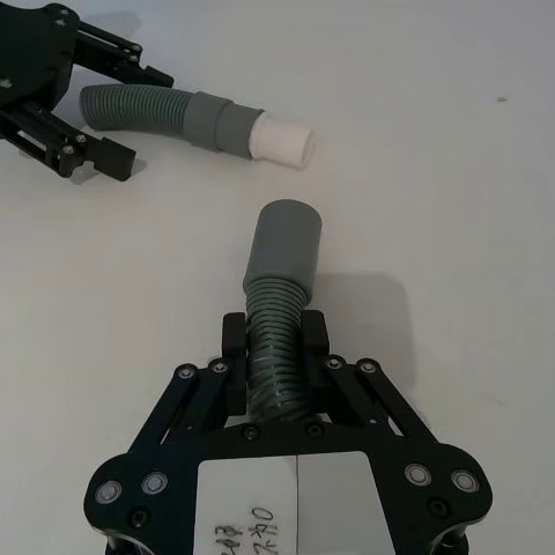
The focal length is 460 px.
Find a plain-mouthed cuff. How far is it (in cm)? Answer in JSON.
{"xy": [282, 246], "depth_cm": 17.5}
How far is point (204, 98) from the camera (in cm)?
22.4
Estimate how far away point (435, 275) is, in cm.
19.4
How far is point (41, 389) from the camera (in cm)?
17.8
